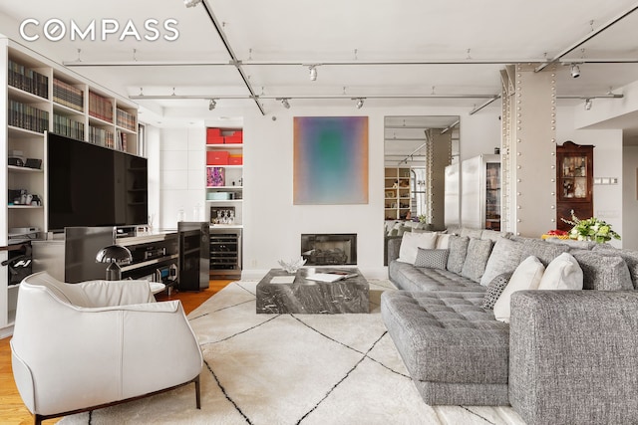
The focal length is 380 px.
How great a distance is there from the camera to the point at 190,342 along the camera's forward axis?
1.97 metres

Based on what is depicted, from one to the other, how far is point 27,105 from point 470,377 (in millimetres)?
4483

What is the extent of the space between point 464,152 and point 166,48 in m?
4.65

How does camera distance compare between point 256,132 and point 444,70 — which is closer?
point 444,70

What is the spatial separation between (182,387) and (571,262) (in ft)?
7.73

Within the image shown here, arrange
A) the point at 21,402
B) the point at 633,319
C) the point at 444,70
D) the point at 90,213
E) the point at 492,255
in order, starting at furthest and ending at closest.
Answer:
the point at 444,70 > the point at 90,213 > the point at 492,255 > the point at 21,402 > the point at 633,319

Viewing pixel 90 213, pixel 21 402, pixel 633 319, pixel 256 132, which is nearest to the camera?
pixel 633 319

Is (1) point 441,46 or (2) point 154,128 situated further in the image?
(2) point 154,128

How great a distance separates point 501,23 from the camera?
3602mm

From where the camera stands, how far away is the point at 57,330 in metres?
1.72

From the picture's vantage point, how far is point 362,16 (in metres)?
3.46

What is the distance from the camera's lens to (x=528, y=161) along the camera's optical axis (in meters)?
4.53

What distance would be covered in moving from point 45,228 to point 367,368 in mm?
3108

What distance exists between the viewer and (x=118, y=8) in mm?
3348

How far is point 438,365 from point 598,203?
243 inches

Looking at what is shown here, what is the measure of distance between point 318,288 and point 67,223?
2517 millimetres

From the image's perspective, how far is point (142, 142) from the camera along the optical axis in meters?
6.58

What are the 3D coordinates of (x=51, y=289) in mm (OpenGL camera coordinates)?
(-1353, -388, -1939)

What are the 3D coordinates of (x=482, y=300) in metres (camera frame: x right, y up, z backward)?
(1.24, -0.66, -2.90)

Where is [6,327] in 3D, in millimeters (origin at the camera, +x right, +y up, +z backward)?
(-2732, -1011, -3355)

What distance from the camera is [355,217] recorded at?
628 cm

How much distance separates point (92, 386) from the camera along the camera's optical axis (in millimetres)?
1763

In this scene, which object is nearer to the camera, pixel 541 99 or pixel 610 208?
pixel 541 99
